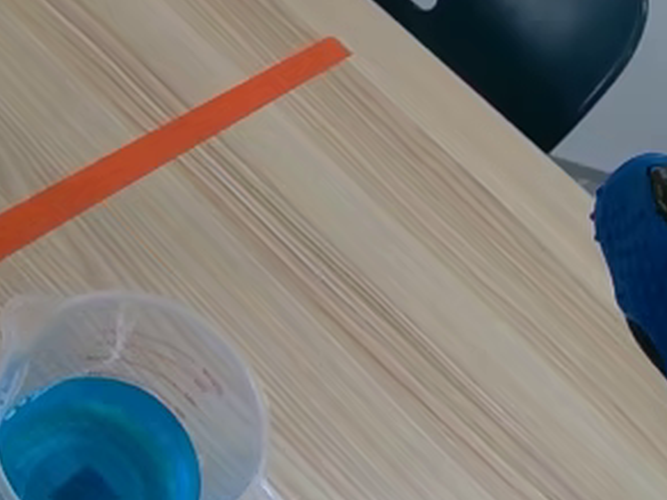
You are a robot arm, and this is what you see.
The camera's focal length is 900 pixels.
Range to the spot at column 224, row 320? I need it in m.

0.442 m.

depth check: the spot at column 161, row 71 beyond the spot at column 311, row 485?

Yes.

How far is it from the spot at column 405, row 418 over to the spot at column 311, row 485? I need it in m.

0.066 m.

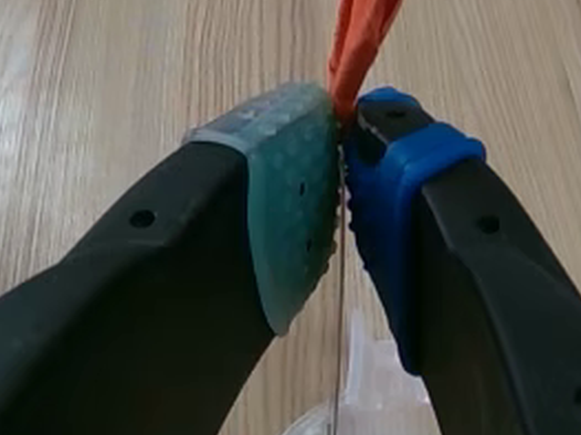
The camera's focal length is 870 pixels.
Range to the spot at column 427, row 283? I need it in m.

0.097 m.

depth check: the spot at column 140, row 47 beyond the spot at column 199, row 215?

Yes.

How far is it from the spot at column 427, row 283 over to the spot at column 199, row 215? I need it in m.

0.026 m.

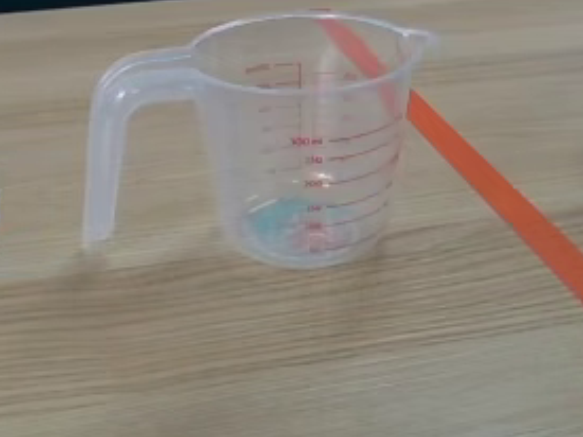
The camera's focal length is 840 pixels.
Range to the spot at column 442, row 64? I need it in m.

0.573 m.

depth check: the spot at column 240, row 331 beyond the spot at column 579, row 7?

No.

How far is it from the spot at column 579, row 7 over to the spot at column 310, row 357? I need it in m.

0.492 m.

